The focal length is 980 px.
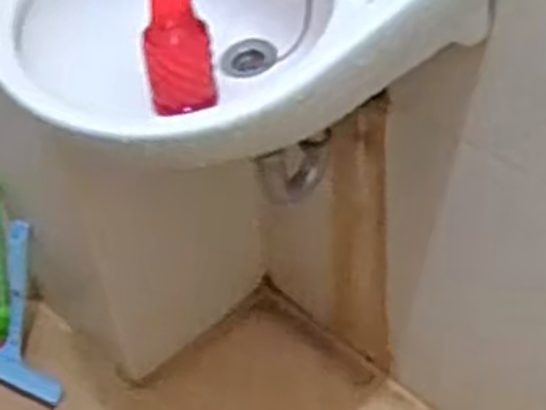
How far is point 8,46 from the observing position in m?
0.987

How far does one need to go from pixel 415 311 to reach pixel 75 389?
1.939 feet

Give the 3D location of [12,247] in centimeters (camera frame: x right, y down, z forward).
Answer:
(-43.2, 7.0, 164.2)

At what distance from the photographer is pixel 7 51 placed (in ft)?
3.229

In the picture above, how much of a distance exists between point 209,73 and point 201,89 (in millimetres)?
23

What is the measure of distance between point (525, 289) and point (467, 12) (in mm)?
412

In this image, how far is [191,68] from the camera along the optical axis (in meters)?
0.985

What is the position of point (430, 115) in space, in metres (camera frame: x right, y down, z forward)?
(0.190, -0.107, 1.186)

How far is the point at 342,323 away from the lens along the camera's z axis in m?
1.621

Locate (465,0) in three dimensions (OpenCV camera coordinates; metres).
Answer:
(0.190, -0.200, 0.967)

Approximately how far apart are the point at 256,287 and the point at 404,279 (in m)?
0.382

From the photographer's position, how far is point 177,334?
5.527ft

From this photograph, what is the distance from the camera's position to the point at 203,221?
1.705 meters

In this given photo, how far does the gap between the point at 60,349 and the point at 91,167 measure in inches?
12.40

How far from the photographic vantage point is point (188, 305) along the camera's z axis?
1696 mm

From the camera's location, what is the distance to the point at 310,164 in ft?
4.020

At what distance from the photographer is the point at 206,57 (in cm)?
99.7
